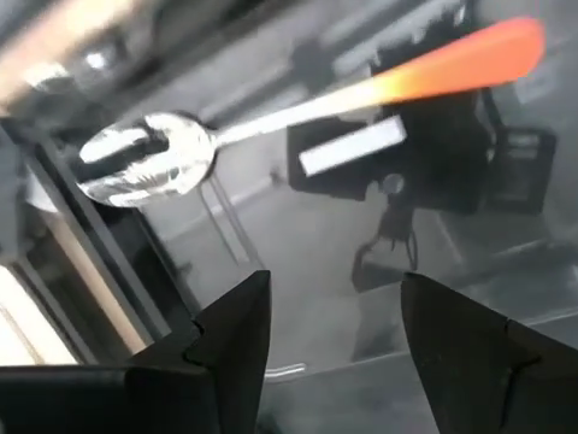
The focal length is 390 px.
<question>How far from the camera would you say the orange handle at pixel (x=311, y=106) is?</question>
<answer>5.8 inches.</answer>
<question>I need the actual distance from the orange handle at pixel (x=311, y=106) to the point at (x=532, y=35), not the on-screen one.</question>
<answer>2.9 inches.</answer>
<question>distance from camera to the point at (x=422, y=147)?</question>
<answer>5.6 inches.</answer>
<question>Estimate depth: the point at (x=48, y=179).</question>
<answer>6.5 inches.</answer>
